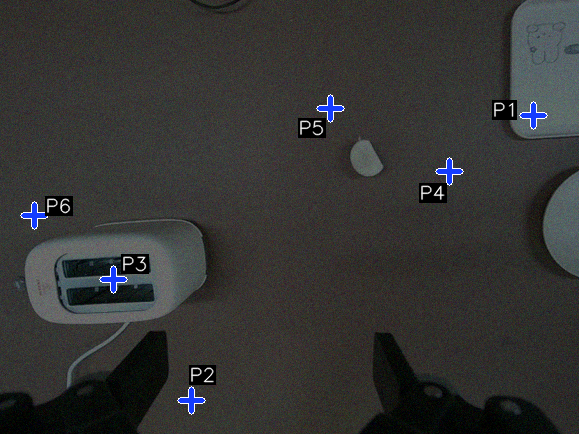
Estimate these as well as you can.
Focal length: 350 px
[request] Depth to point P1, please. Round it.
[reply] about 59 cm
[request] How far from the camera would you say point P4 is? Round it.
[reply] about 61 cm
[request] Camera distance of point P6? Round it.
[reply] about 65 cm
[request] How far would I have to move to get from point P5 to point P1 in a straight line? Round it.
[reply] about 34 cm
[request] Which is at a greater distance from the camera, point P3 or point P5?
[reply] point P5
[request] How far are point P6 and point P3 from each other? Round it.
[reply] about 28 cm
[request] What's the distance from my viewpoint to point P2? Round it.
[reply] about 68 cm
